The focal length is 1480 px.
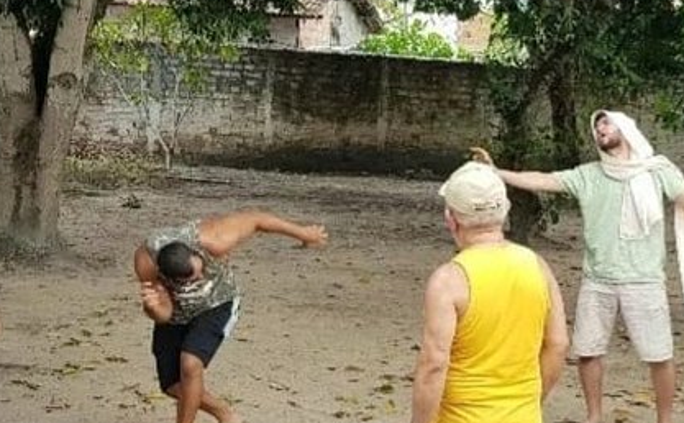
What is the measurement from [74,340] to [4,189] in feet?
10.7

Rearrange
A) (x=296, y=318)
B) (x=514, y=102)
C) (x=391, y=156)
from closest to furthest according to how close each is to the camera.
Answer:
(x=296, y=318) → (x=514, y=102) → (x=391, y=156)

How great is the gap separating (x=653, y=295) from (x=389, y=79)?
625 inches

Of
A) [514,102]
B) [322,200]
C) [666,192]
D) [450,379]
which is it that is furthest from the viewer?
[322,200]

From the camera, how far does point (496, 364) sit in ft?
15.3

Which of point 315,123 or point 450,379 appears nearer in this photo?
point 450,379

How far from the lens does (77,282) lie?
1173cm

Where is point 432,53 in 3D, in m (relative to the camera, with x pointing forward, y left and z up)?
(26.07, -1.57, 2.75)

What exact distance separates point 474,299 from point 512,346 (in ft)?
0.69

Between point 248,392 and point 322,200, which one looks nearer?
point 248,392

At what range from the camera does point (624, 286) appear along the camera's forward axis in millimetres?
7313

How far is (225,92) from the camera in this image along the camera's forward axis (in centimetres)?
2328

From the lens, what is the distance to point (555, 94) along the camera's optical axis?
554 inches

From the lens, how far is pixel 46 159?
12374 millimetres

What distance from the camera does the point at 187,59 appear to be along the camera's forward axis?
2252cm

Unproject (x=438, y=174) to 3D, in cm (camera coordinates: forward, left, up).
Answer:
(2269, -147, 56)

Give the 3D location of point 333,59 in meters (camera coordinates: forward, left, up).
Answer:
(23.14, 0.13, 2.35)

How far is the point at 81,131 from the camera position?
23354 mm

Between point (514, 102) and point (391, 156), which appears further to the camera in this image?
point (391, 156)

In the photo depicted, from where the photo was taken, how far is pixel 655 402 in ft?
26.8

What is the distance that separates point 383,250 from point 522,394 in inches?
387

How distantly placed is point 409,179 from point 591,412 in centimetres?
1499

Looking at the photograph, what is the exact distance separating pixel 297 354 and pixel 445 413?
188 inches
